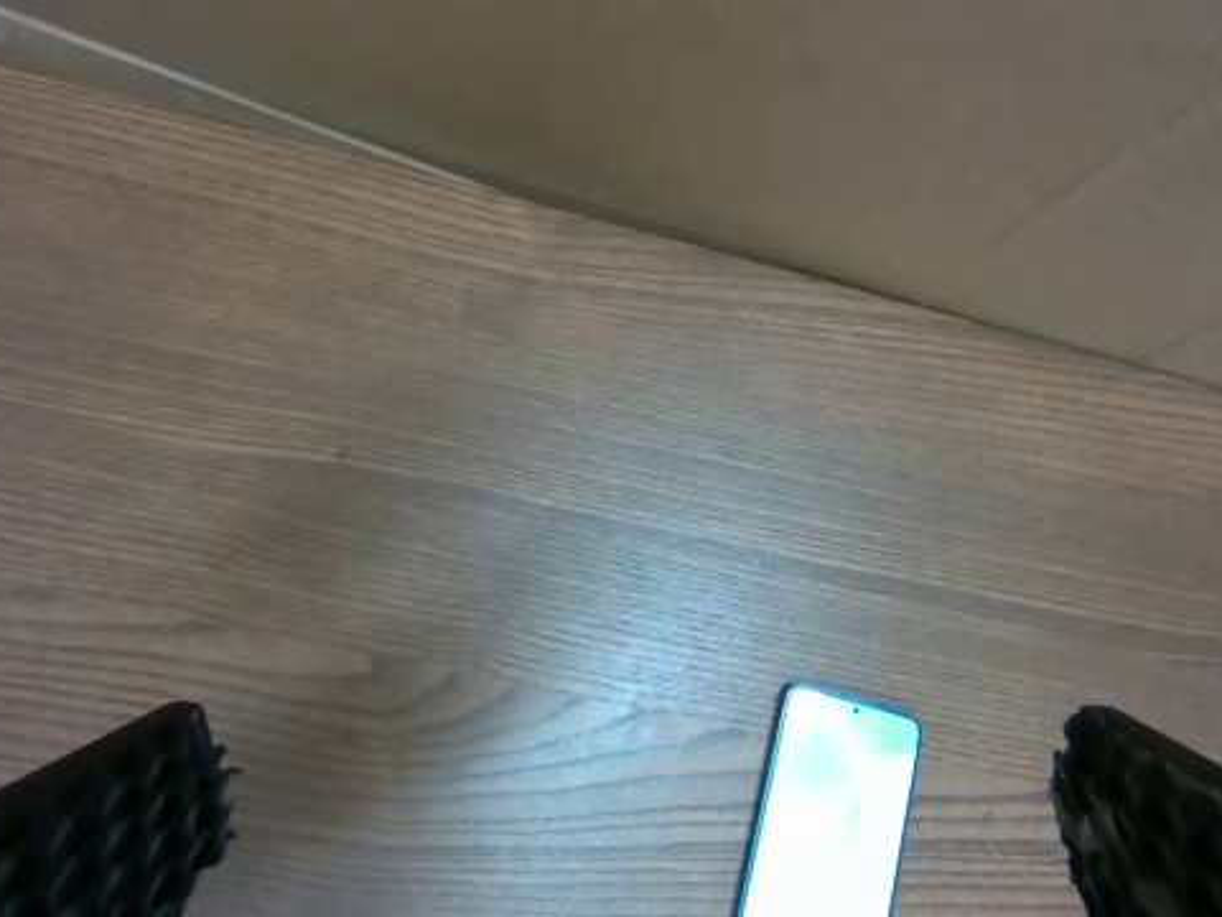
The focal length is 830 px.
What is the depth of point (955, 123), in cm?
33.5
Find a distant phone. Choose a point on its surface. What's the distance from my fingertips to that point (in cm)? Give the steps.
Where the fingertips would meet: pixel (609, 753), depth ≈ 9.5 cm
Distant phone: pixel (836, 796), depth ≈ 40.9 cm
Ahead = object depth - fingertip depth = 40.9 - 9.5 = 31.4 cm
Right of the fingertips ≈ 10.9 cm
Down from the fingertips ≈ 13.3 cm
Total distance = √(ahead² + right² + down²) = √(31.4² + 10.9² + 13.3²) = 35.8 cm
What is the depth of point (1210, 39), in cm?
27.3
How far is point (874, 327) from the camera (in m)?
0.480
